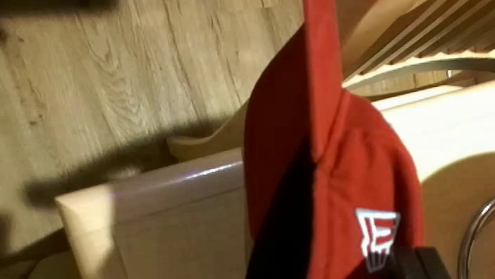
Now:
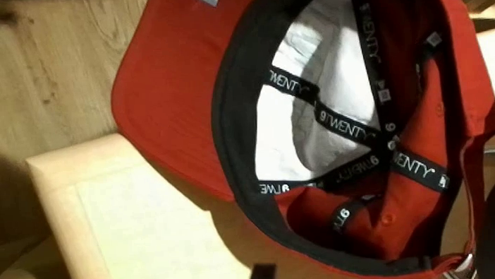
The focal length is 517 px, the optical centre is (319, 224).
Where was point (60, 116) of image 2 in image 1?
[47, 139]
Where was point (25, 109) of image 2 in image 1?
[10, 130]
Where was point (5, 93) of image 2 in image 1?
out of view
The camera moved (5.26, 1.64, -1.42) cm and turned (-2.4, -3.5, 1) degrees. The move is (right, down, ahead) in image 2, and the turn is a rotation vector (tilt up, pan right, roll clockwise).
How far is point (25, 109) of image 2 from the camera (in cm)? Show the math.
Same point in image 1: (10, 130)
Lens distortion: small
Without the rotation = (10, 130) rotated by (2.4, 3.5, -1) degrees = (47, 116)
Parallax in x = 47 − 25 = 22 px
Pixels from centre = 47 − 319 = -272 px
Depth = (focal length × move right − pixels from centre × move ahead) ÷ parallax = (517 × 5.26 − (-272) × (-1.42)) ÷ 22 = (2719.42 − 386.24) ÷ 22 = 2333.18 ÷ 22 = 106.1 cm
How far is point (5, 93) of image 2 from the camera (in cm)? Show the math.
Same point in image 1: out of view, so can't triangulate
Depth ≈ 103.9 cm
